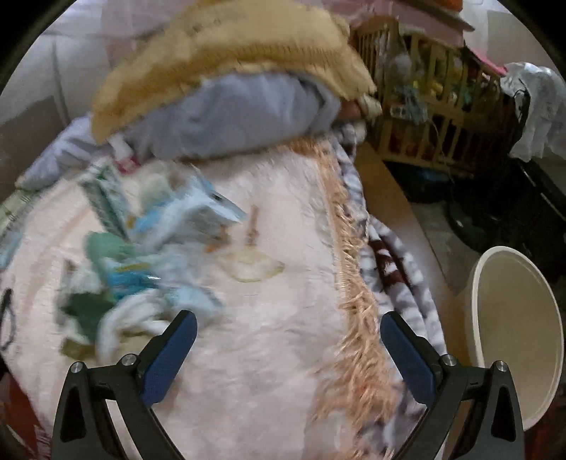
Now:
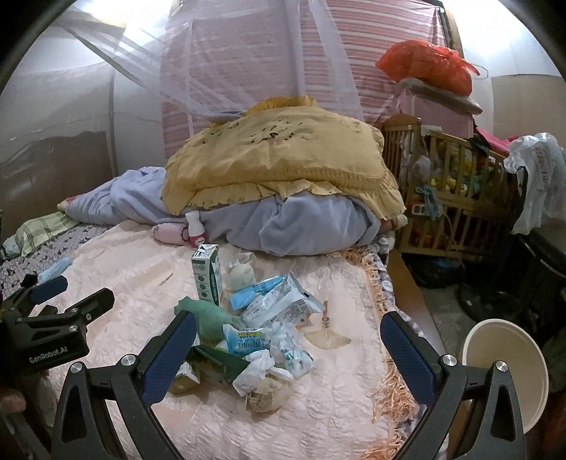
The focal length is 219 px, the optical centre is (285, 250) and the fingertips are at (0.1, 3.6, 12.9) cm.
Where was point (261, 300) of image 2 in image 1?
[162, 216]
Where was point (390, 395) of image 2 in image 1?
[348, 376]
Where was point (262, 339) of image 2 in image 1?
[148, 273]
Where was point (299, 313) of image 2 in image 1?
[207, 226]
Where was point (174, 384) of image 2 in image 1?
[68, 349]
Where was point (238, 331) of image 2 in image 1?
[116, 265]
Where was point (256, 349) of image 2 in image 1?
[137, 290]
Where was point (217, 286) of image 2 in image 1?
[117, 209]
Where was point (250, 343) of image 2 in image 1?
[127, 281]
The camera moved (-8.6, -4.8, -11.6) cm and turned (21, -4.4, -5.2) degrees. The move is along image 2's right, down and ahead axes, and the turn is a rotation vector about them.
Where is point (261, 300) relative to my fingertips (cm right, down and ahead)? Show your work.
In image 1: (162, 216)
Lens distortion: too large to triangulate
Estimated depth ≈ 34.4 cm
Right of the camera = (x - centre x) × depth / focal length = (261 - 285) × 34.4 / 219 = -3.8 cm
Down from the camera = (y - centre y) × depth / focal length = (300 - 250) × 34.4 / 219 = 7.9 cm
From the fingertips = (right, down, depth) - fingertips = (-3.8, 7.9, 34.4) - (0.1, 3.6, 12.9) = (-3.9, 4.3, 21.5) cm
Between the fingers? no
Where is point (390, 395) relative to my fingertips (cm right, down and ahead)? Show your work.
In image 1: (348, 376)
Lens distortion: too large to triangulate
Estimated depth ≈ 19.8 cm
Right of the camera ≈ 12.6 cm
Down from the camera ≈ 17.4 cm
From the fingertips = (right, down, depth) - fingertips = (12.6, 17.4, 19.8) - (0.1, 3.6, 12.9) = (12.5, 13.8, 6.9) cm
Between the fingers? no
